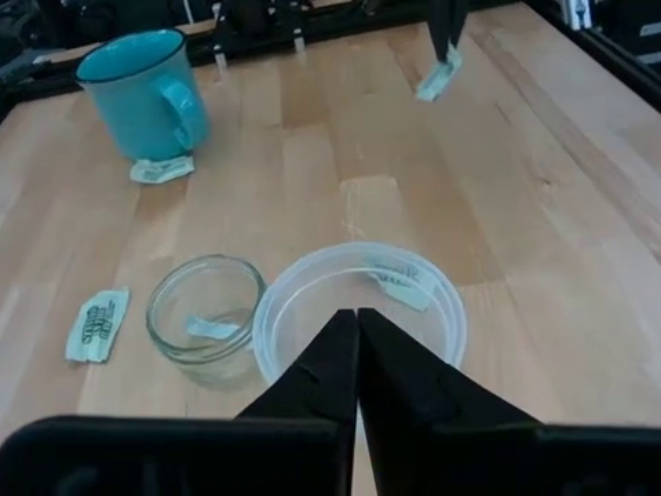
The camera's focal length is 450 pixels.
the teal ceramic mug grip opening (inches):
4
